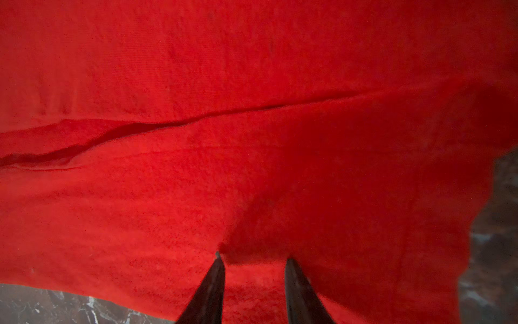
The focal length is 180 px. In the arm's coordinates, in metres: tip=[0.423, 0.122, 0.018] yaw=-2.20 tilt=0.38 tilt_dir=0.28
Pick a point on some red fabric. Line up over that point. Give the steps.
Red fabric: pixel (330, 118)
Going straight down, the gripper lands at: (252, 263)
Offset right in the image: about 0.032 m
Offset up in the image: about 0.070 m
Image right, in the arm's axes = (cos(yaw), sin(yaw)) = (cos(-2.20), sin(-2.20)) = (-0.589, -0.808)
Image up, in the arm's axes = (-sin(yaw), cos(yaw)) = (0.808, -0.589)
Move = offset right * image right + offset up * image up = 0.032 * (-0.589, -0.808) + 0.070 * (0.808, -0.589) = (0.038, -0.067) m
Goal = tip + move = (0.423, 0.122) + (0.038, -0.067) = (0.461, 0.055) m
Length of the move = sqrt(0.038^2 + (-0.067)^2) = 0.077 m
Lined up before moving (within 0.02 m)? 0.077 >= 0.02, so no
